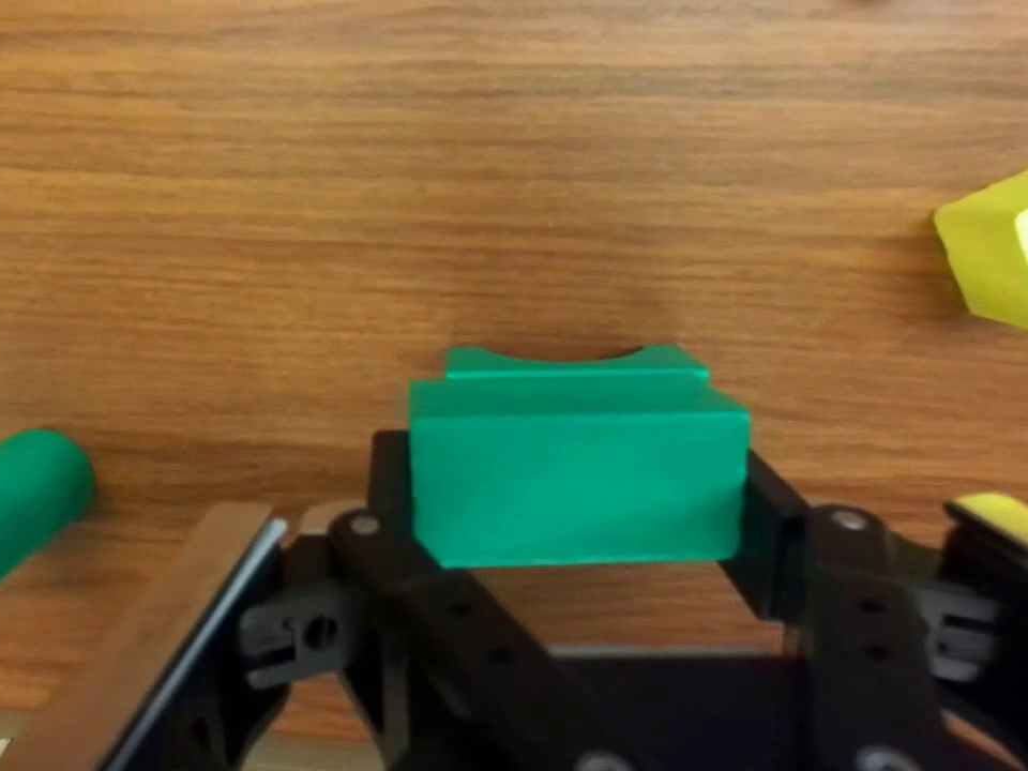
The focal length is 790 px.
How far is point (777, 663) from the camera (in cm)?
9.4
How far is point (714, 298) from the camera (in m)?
0.211
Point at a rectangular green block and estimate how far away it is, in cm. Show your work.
Location: (578, 469)
Edges: (411, 462), (746, 452)
Size in pixels = sqrt((746 - 411)**2 + (462 - 452)**2) = 335 px
Actual size ~ 6.1 cm
Distance from the camera = focal length * actual size / size in pixels = 790 * 6.1 / 335 = 14.4 cm
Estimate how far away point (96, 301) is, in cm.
22.4
